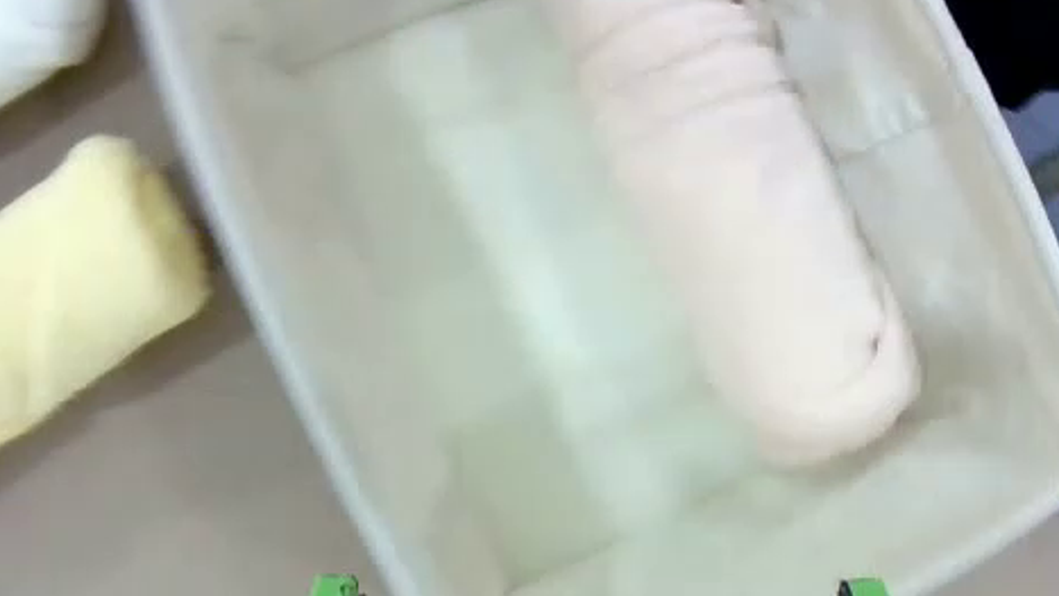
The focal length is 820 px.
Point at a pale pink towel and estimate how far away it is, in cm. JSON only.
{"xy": [719, 162], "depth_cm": 26.2}
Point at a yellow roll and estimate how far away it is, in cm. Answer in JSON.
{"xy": [39, 302], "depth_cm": 23.4}
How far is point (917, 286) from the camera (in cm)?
29.5
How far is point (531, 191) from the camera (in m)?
0.325
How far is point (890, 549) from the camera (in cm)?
24.8
